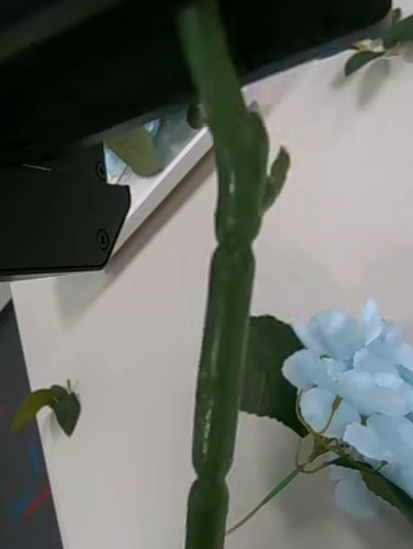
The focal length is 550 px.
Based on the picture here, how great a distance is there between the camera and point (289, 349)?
15.32 inches

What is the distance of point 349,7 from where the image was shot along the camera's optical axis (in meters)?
0.086

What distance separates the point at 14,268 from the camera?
94mm

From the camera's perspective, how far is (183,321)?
608mm

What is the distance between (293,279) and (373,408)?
22.4 cm

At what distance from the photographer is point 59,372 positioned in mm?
731

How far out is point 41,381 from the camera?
2.480ft

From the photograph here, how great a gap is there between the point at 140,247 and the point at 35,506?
1505 millimetres

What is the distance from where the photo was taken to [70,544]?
1.827ft

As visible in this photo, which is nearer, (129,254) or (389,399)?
(389,399)

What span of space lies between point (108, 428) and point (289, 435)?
24.4 cm

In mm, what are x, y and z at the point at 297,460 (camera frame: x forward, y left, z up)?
(428, -73, -149)

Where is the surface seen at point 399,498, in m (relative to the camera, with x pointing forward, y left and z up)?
(0.318, -0.115, -0.133)

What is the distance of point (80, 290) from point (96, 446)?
0.264 meters

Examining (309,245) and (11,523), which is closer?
(309,245)

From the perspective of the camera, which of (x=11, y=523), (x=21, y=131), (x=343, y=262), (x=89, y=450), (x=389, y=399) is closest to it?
(x=21, y=131)

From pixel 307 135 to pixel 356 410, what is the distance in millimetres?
375

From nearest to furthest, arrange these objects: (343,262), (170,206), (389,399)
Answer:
(389,399) < (343,262) < (170,206)

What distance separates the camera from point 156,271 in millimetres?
689

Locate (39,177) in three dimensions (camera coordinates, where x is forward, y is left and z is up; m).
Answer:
(0.098, 0.030, 0.017)

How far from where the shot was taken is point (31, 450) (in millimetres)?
2041

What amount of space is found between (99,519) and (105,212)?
20.18 inches

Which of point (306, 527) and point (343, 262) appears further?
point (343, 262)
